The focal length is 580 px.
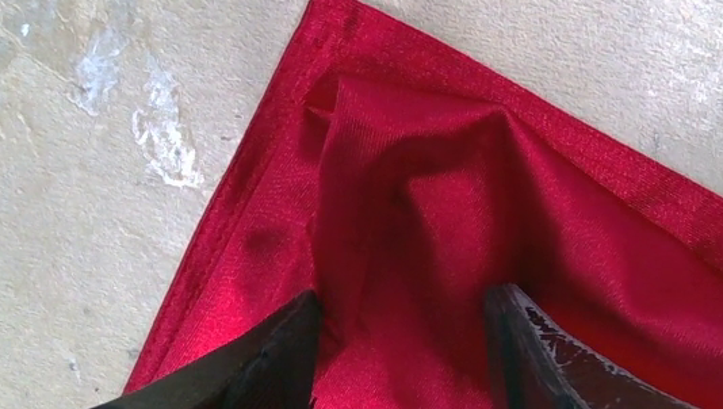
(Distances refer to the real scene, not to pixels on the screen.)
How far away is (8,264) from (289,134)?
0.085 m

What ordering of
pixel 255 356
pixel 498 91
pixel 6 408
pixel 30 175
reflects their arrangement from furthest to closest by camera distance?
1. pixel 6 408
2. pixel 30 175
3. pixel 498 91
4. pixel 255 356

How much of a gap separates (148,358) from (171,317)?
0.015 m

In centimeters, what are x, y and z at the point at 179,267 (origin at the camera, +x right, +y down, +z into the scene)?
(-4.6, 1.6, 15.8)

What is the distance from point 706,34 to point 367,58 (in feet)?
0.256

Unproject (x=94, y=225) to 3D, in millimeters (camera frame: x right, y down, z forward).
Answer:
(-68, 5, 159)

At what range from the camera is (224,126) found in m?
0.146

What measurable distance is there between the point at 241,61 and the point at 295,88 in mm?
14

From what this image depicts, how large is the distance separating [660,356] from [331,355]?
0.084 m

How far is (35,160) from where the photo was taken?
0.156 m

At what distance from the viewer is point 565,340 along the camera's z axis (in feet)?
0.353

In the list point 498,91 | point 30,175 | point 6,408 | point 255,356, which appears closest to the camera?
point 255,356

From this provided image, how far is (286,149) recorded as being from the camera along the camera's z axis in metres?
0.143

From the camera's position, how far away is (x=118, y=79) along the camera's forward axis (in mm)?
147

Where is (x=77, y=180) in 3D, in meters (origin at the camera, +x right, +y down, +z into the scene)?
(-0.070, -0.006, 0.156)

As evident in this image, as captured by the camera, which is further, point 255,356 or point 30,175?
point 30,175

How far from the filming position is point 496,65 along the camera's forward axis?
13.2 centimetres

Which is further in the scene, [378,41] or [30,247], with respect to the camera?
[30,247]

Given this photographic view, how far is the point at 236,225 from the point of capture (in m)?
0.150

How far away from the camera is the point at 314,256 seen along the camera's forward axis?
145 millimetres

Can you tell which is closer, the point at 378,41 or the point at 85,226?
the point at 378,41

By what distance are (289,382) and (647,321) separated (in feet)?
0.280

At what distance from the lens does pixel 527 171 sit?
0.433ft
